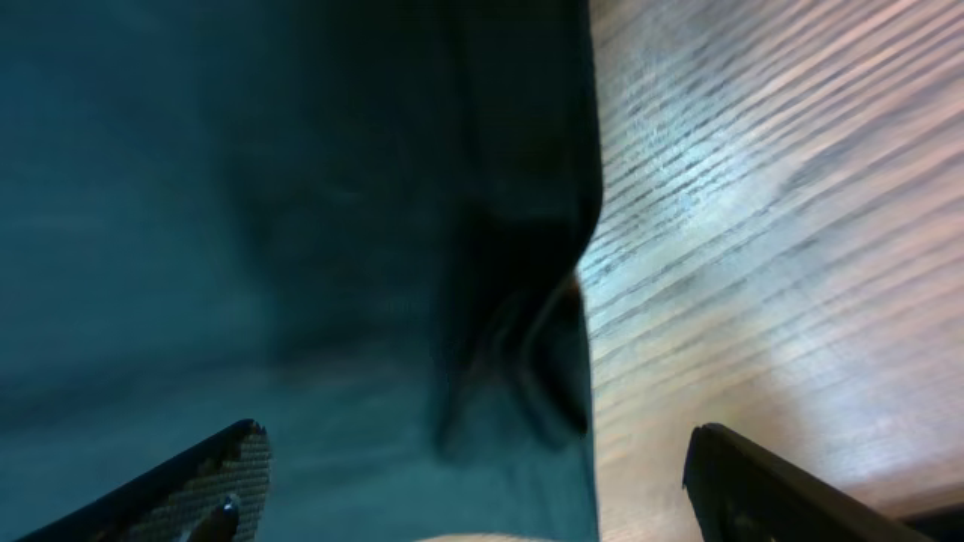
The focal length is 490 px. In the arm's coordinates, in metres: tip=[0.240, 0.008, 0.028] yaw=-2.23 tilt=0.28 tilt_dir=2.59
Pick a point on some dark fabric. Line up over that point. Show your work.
Dark fabric: pixel (298, 167)
Going straight down, the gripper lands at: (473, 306)
Gap right in the picture ≈ -0.036 m
Gap up in the picture ≈ 0.039 m
Picture right, in the arm's axes = (cos(yaw), sin(yaw)) = (cos(-2.23), sin(-2.23)) = (-0.612, -0.790)
Picture up, in the arm's axes = (-sin(yaw), cos(yaw)) = (0.790, -0.612)
Move = gap right × picture right + gap up × picture up = -0.036 × (-0.612, -0.790) + 0.039 × (0.790, -0.612) = (0.053, 0.005) m
Target = tip + move = (0.240, 0.008) + (0.053, 0.005) = (0.293, 0.013) m
Length of the move = √(0.053² + 0.005²) = 0.053 m
Lined up before moving (within 0.02 m)? 0.053 ≥ 0.02, so no
